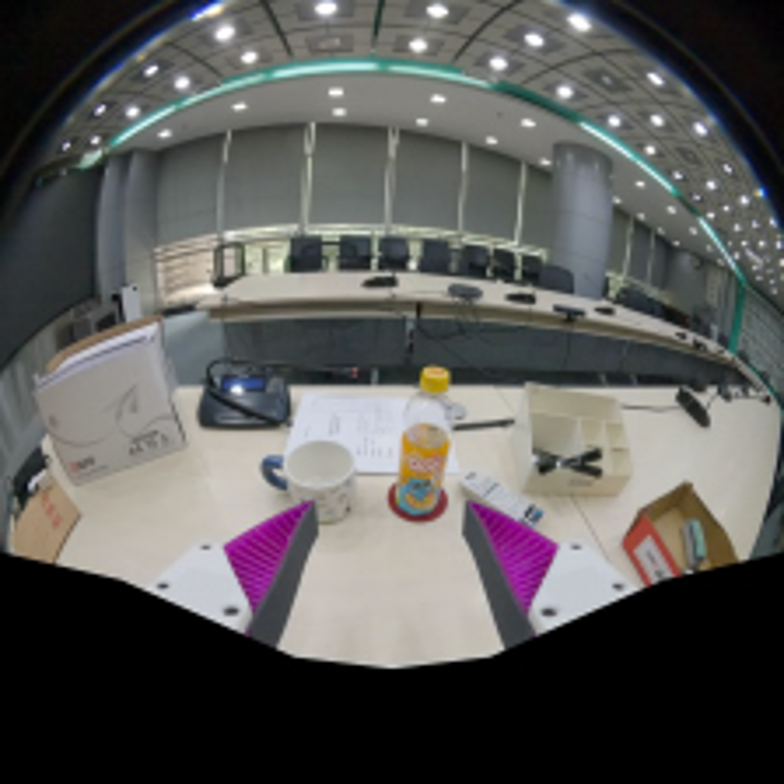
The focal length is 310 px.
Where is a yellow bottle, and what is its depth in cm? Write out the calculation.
Location: (425, 432)
Opposite edges: (405, 440), (450, 445)
Apparent size = √((450 − 405)² + (445 − 440)²) = 45 px
Real size ≈ 5.3 cm
Depth = focal length × real size ÷ apparent size = 310 × 5.3 ÷ 45 = 36.5 cm
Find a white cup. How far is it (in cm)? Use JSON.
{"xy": [323, 470], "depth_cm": 43.5}
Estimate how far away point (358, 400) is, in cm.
63.6
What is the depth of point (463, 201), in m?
4.637
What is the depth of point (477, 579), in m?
0.318
